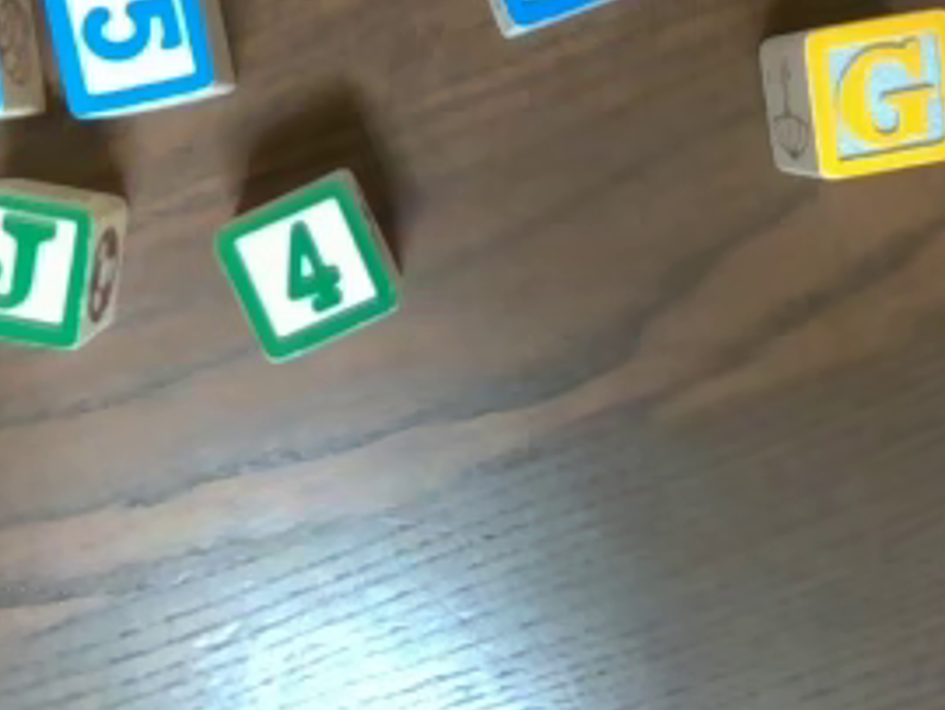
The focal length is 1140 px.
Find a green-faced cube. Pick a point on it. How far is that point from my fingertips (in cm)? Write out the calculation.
Where the fingertips would meet: at (402, 704), depth ≈ 9.5 cm
Green-faced cube: at (302, 257), depth ≈ 23.3 cm
Forward = object depth − fingertip depth = 23.3 − 9.5 = 13.8 cm
Right of the fingertips ≈ -2.1 cm
Down from the fingertips ≈ -4.1 cm
Total distance = √(forward² + right² + down²) = √(13.8² + (-2.1)² + (-4.1)²) = 14.5 cm
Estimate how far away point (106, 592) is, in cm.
27.7
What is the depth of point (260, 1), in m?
0.255
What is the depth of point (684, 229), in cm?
26.2
